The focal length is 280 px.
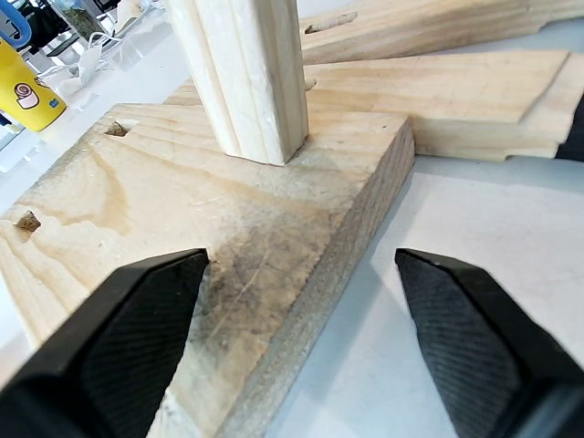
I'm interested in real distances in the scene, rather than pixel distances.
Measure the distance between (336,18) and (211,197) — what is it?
0.189 meters

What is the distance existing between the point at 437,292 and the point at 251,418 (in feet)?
0.211

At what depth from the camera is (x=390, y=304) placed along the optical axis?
3.97 inches

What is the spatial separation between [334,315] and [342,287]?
0.011m

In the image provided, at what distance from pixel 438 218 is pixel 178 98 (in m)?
0.250

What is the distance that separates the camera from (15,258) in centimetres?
14.9

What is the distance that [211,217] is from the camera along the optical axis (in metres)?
0.116

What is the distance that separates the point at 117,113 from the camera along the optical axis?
24.1 centimetres

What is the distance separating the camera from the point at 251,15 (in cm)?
8.9

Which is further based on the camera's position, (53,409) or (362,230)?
(362,230)

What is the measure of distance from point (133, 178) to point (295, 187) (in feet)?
0.340

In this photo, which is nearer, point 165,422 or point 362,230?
point 165,422

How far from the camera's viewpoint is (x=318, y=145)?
4.81 inches

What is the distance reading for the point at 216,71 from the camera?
0.109m

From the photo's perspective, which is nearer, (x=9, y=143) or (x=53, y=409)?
(x=53, y=409)

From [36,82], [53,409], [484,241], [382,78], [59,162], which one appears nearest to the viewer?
[53,409]

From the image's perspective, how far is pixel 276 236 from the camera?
0.099 metres

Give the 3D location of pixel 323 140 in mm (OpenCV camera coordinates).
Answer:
(11, -44, 123)

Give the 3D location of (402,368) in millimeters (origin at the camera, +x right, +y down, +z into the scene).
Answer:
(33, 41, 88)

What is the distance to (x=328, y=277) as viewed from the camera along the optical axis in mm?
95

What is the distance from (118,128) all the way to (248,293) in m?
0.219

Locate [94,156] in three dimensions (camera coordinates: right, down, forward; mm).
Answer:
(-145, -59, 197)

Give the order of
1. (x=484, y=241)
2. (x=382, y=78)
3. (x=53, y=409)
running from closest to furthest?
(x=53, y=409) → (x=484, y=241) → (x=382, y=78)
